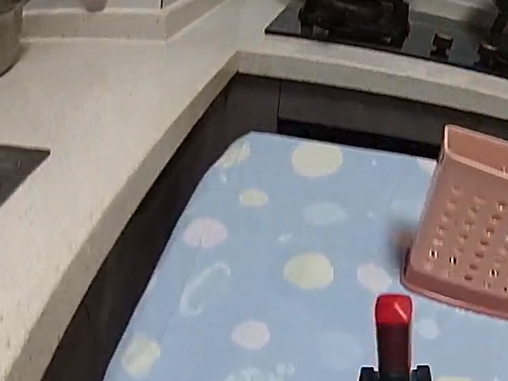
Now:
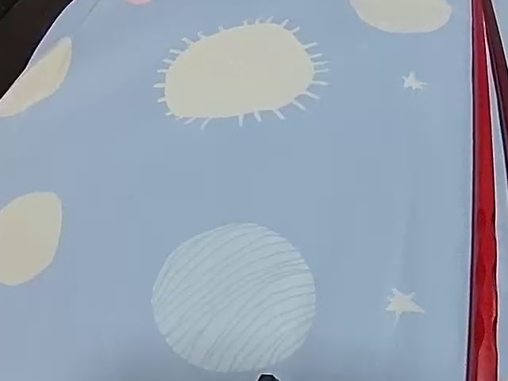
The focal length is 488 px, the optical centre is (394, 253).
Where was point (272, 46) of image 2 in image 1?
out of view
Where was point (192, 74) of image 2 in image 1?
out of view
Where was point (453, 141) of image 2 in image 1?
out of view
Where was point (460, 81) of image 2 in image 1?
out of view
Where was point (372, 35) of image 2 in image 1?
out of view
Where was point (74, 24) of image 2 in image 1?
out of view
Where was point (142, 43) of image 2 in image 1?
out of view
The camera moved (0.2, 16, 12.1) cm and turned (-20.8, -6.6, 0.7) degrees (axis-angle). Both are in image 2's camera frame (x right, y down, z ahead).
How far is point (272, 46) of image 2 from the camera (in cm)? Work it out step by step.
Match in image 1: out of view, so can't triangulate
Depth by eye ≈ 18.4 cm
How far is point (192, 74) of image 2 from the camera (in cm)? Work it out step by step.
Match in image 1: out of view, so can't triangulate
Depth by eye ≈ 17.2 cm
